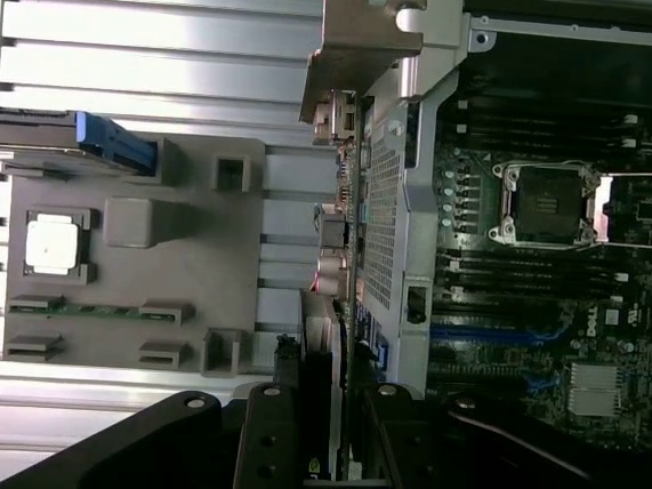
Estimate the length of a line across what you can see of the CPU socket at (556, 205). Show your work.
True size ~ 8.1 cm
Edges: (501, 203), (593, 207)
Apparent size = sqrt((593 - 501)**2 + (207 - 203)**2) = 92 px
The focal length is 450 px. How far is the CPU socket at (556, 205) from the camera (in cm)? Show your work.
Distance from the camera = focal length * true size / apparent size = 450 * 8.1 / 92 = 39.6 cm
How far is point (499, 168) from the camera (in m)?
0.390
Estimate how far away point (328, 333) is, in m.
0.134
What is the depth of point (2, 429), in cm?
39.7
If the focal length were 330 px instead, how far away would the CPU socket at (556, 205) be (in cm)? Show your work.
Distance from the camera = focal length * true size / apparent size = 330 * 8.1 / 92 = 29.1 cm
